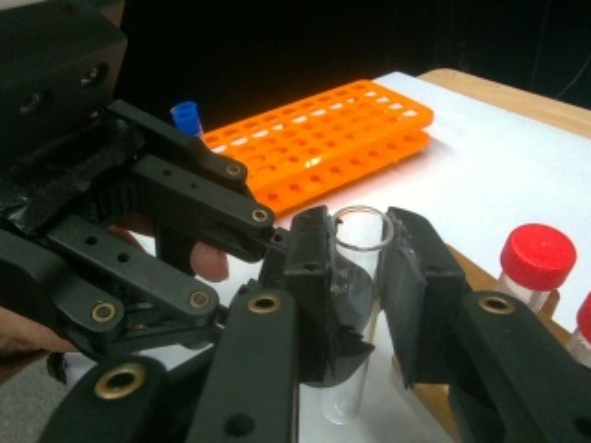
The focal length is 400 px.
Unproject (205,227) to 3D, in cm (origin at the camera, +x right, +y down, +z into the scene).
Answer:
(-3.2, 0.2, 14.8)

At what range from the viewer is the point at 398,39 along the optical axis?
148.9 centimetres

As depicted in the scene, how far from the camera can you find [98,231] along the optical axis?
12.2 centimetres

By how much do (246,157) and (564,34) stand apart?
1371mm

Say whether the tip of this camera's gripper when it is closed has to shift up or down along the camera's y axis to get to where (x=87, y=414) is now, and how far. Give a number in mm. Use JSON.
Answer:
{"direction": "down", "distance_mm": 17}

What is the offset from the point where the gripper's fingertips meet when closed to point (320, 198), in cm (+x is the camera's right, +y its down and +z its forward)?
(0.9, -2.8, 27.0)

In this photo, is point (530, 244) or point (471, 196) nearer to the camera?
point (530, 244)

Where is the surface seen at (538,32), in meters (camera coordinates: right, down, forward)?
(0.795, -0.620, 1.262)

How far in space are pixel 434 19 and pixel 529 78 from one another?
0.40m

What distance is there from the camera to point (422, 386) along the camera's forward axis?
21.2 centimetres

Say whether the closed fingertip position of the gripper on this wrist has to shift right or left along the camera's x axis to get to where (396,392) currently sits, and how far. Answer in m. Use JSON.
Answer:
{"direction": "right", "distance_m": 0.043}

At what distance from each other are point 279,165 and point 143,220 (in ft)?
0.64

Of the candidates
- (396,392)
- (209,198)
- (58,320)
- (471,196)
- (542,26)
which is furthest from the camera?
(542,26)

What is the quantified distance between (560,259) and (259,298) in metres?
0.10

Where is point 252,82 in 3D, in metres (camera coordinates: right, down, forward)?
(-0.116, -0.379, 1.096)

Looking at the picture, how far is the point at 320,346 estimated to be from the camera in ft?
0.27

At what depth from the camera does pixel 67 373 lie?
10.81 inches

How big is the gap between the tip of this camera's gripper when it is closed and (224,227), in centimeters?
5.5

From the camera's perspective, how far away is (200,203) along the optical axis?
136mm

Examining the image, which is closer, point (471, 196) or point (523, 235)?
point (523, 235)

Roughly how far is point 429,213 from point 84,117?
10.87 inches

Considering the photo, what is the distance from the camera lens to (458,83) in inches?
22.57

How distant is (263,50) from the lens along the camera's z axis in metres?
1.08

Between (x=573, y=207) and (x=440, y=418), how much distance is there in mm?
221

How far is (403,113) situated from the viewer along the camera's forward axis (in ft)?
1.29

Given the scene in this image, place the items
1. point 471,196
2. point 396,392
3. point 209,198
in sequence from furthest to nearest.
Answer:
point 471,196 > point 396,392 > point 209,198
